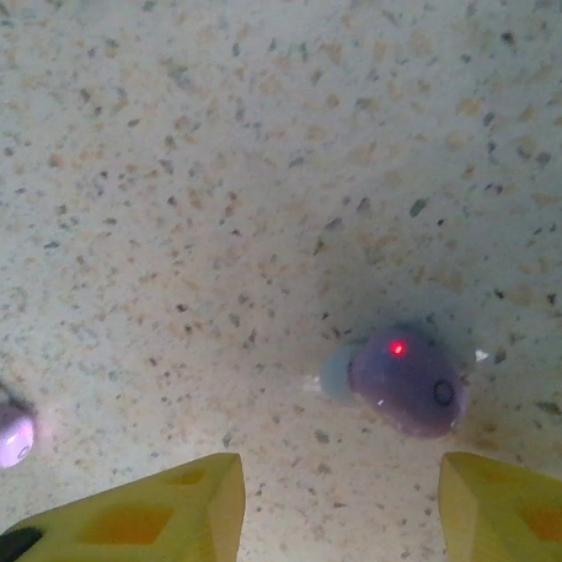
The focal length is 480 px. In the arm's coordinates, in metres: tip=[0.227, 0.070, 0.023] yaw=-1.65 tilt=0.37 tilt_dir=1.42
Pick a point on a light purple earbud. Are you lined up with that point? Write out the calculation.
Light purple earbud: pixel (5, 426)
Spot straight below the gripper: (364, 431)
Offset right in the image ≈ -0.113 m
Offset up in the image ≈ -0.026 m
Image right, in the arm's axes = (cos(yaw), sin(yaw)) = (cos(-1.65), sin(-1.65)) = (-0.079, -0.997)
Image up, in the arm's axes = (-sin(yaw), cos(yaw)) = (0.997, -0.079)
Move = offset right × image right + offset up × image up = -0.113 × (-0.079, -0.997) + (-0.026) × (0.997, -0.079) = (-0.017, 0.115) m
New position = tip + move = (0.227, 0.070) + (-0.017, 0.115) = (0.210, 0.185) m
Length of the move = √((-0.017)² + 0.115²) = 0.116 m
Lined up (within 0.02 m)? 0.116 ≥ 0.02, so no
